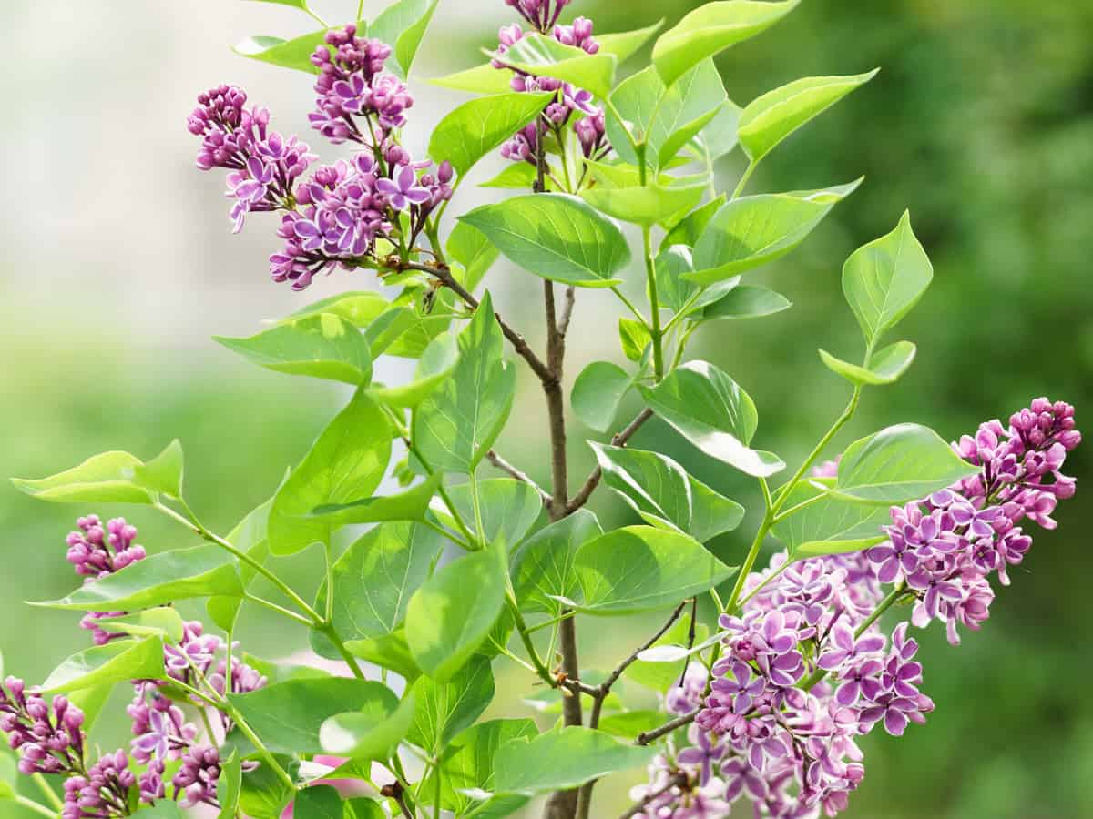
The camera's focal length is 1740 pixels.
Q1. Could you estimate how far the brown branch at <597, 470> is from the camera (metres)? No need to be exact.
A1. 0.69 m, roughly.

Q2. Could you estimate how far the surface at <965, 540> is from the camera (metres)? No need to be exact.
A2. 0.64 m, roughly.

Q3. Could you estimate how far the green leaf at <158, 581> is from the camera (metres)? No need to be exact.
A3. 0.62 m, roughly.

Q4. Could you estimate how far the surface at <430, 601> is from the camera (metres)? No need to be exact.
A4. 0.55 m, roughly.

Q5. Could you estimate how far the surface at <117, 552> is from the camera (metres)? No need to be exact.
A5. 0.69 m, roughly.

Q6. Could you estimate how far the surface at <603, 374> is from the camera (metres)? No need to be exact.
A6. 0.64 m, roughly.

